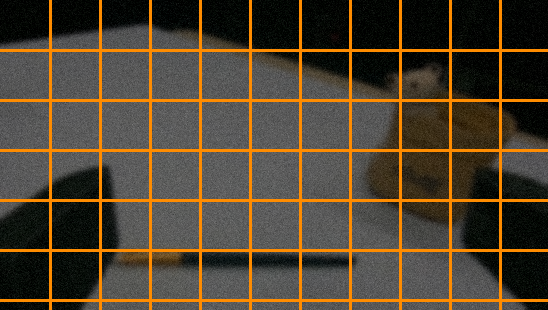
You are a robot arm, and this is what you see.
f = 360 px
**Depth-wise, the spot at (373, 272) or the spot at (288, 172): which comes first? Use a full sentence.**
The spot at (373, 272) and the spot at (288, 172) differ in depth, and the closer of them is the spot at (373, 272).

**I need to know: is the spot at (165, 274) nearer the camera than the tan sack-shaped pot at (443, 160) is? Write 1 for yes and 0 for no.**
1

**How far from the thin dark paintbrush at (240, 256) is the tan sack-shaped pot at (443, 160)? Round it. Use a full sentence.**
Measured point to point, the tan sack-shaped pot at (443, 160) and the thin dark paintbrush at (240, 256) are 15 cm apart.

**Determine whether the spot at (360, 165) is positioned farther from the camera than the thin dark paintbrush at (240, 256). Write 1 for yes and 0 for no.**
1

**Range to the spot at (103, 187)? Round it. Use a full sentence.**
Relative to the camera, the spot at (103, 187) sits at a depth of 7 cm.

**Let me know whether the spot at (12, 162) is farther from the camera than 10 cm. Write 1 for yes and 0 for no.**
1

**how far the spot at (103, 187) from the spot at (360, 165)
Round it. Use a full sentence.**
The estimated distance from the spot at (360, 165) to the spot at (103, 187) is 28 cm.

